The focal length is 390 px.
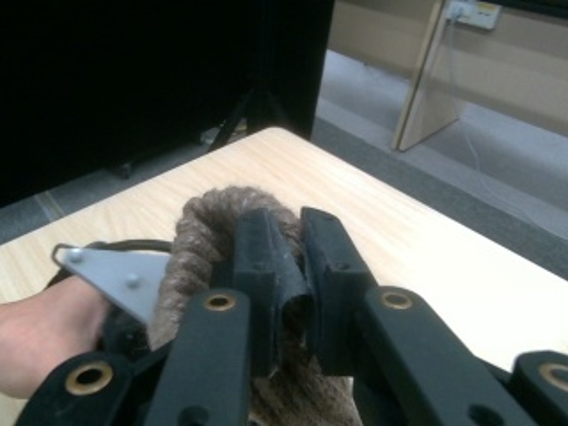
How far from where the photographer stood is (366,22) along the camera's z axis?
1.710 meters

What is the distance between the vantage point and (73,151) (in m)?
1.044

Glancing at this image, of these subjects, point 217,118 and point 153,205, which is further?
point 217,118

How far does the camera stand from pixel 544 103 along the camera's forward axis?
142.8 centimetres

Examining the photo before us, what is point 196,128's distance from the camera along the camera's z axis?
132.9 cm

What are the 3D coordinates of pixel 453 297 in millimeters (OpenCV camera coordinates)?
(181, 91, 434)

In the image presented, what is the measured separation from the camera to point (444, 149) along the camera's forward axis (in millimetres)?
1942

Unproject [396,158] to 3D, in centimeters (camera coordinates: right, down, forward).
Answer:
(52.0, -25.3, 185.8)

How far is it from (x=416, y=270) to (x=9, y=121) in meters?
0.974

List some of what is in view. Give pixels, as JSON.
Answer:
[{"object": "darker ribbed cuff", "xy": [215, 224]}]

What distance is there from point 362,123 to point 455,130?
0.477 metres

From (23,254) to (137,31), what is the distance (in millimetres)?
805

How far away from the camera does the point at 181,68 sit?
1.170 metres

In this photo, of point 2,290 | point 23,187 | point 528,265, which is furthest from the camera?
point 23,187

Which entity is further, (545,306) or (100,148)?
(100,148)

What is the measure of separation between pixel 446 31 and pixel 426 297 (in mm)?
1420

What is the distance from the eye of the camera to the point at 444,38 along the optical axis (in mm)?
1538

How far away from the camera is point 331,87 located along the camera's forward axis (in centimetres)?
236.8
